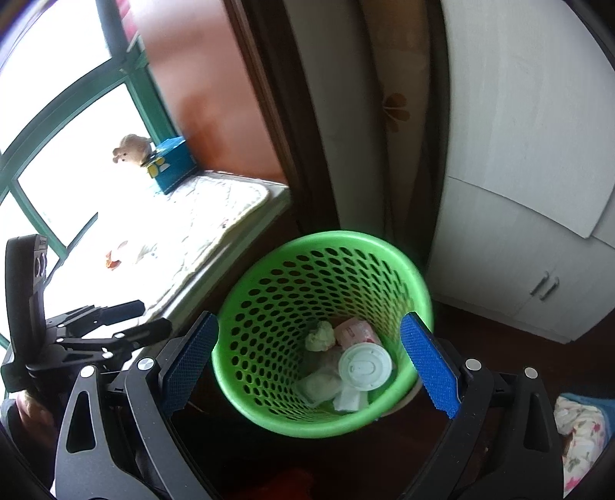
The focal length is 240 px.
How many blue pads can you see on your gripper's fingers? Two blue pads
Could you estimate how far the blue tissue box at pixel x=170, y=169 is from the camera? 0.468 m
Judging by depth only, is the point at x=239, y=101 nearer to the viewer than the white cup lid at pixel x=366, y=364? Reply YES or NO. YES
How much farther from the camera is the point at x=296, y=354 than the point at x=127, y=290? 0.129 m
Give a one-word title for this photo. Basket
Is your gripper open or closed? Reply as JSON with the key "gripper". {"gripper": "open"}
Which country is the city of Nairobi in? Nairobi is in Kenya.
Give me the direct distance from the green perforated waste basket at pixel x=268, y=307 to the white cup lid at pixel x=366, y=364. 0.204 m
